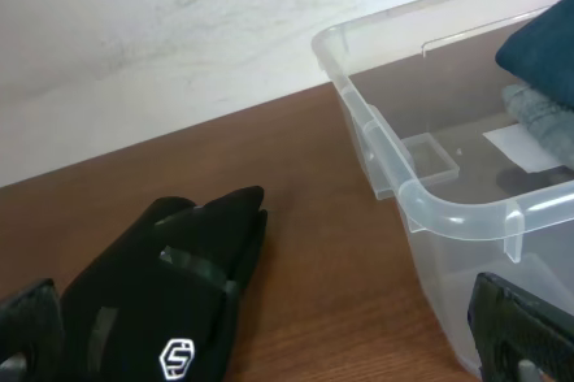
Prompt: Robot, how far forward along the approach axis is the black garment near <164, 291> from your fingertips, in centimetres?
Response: 13.5 centimetres forward.

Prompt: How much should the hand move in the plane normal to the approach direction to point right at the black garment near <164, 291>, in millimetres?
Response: The gripper should go 68 millimetres to the left and 132 millimetres down.

